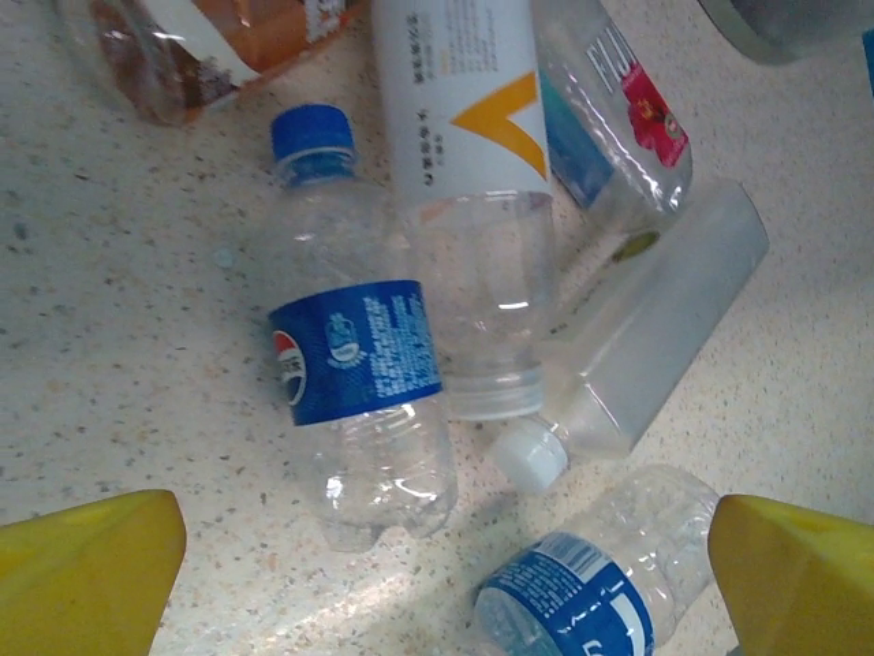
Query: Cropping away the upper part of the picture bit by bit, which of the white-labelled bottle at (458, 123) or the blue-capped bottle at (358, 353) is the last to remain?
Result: the blue-capped bottle
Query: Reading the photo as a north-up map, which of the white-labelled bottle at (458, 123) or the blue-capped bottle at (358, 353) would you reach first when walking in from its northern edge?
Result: the white-labelled bottle
